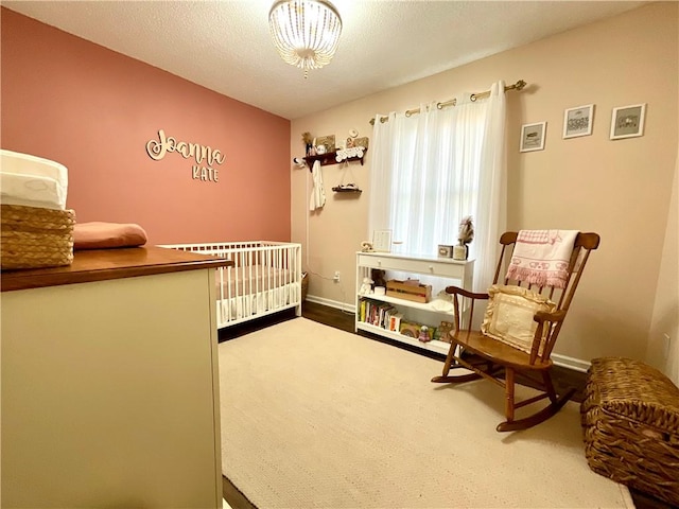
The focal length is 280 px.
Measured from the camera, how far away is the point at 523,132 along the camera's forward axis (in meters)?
2.18

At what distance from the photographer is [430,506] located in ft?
3.51

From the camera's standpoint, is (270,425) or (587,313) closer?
(270,425)

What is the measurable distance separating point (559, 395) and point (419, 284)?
3.79ft

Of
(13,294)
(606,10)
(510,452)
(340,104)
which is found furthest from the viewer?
(340,104)

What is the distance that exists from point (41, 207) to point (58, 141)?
226 centimetres

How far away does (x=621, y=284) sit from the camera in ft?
6.25

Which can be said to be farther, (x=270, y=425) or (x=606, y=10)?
(x=606, y=10)

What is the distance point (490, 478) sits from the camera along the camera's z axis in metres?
1.18

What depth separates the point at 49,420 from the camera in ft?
1.85

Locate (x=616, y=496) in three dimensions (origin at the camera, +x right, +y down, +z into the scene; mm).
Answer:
(1079, 943, 1107)

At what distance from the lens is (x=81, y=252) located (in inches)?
36.0

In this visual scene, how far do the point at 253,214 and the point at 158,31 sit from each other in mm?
1828

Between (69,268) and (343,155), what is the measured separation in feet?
9.39

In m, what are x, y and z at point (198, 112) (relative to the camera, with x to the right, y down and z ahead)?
(-1.41, -1.42, 2.85)

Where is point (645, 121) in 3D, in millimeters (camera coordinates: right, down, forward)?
(1903, -828, 1770)

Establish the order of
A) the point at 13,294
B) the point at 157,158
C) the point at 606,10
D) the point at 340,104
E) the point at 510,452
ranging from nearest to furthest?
1. the point at 13,294
2. the point at 510,452
3. the point at 606,10
4. the point at 157,158
5. the point at 340,104

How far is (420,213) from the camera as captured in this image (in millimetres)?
2641

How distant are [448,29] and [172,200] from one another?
2713mm

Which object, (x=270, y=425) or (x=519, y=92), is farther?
(x=519, y=92)

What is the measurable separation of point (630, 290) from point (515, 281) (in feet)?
2.22

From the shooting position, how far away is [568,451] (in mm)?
1329

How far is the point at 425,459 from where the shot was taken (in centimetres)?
128
